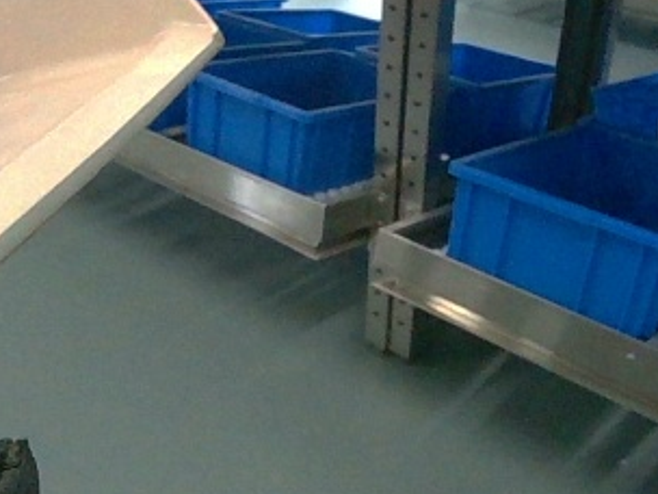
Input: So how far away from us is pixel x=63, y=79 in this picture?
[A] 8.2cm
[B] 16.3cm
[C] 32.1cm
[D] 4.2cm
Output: [C] 32.1cm
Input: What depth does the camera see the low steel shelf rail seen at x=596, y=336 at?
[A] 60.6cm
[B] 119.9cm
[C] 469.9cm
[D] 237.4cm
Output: [B] 119.9cm
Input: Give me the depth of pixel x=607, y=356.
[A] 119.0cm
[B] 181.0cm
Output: [A] 119.0cm
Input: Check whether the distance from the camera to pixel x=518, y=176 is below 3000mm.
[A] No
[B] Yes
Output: [B] Yes
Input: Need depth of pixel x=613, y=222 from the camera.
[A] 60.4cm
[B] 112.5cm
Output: [B] 112.5cm
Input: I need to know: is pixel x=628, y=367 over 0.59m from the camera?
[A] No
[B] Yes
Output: [B] Yes
